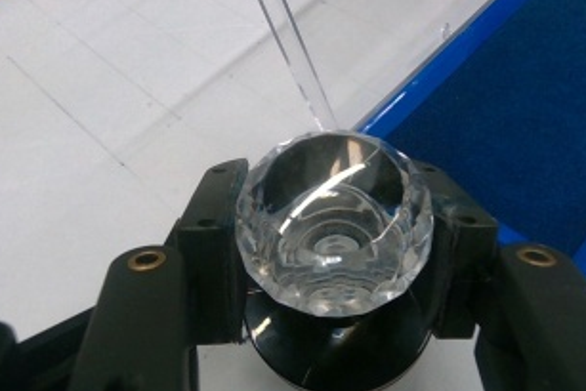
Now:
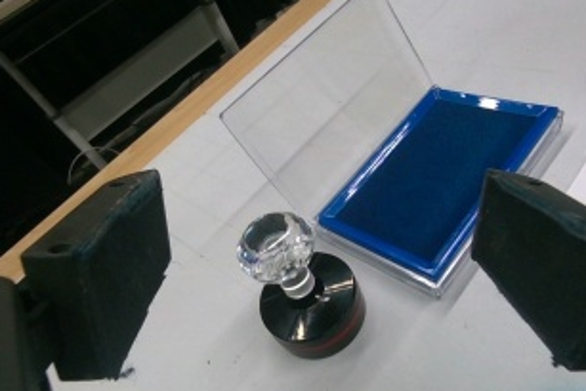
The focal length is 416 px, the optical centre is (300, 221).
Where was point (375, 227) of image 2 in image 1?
[458, 176]
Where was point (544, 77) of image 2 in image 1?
out of view
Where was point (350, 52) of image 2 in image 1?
out of view
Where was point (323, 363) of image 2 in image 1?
out of view
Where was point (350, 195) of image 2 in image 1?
[412, 103]
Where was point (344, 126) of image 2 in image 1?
out of view
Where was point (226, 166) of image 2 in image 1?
[173, 9]
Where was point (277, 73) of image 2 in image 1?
out of view
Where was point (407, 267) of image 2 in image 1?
hidden
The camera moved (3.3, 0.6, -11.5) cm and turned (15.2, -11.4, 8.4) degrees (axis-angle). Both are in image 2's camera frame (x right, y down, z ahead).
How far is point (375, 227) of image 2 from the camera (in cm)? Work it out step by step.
Match in image 1: (458, 176)
Lens distortion: small
Corrected for the turn = (458, 176) rotated by (-15.2, 11.4, -8.4) degrees = (561, 256)
Parallax in x = 561 - 375 = 186 px
Pixels from centre = 561 - 300 = 261 px
Depth = (focal length * move right - pixels from centre * move ahead) / parallax = (416 * 3.3 - 261 * (-11.5)) / 186 = (1372.8 - (-3001.5)) / 186 = 4374.3 / 186 = 23.5 cm
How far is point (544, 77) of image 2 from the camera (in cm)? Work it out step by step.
Match in image 1: out of view, so can't triangulate
Depth by eye ≈ 28.2 cm
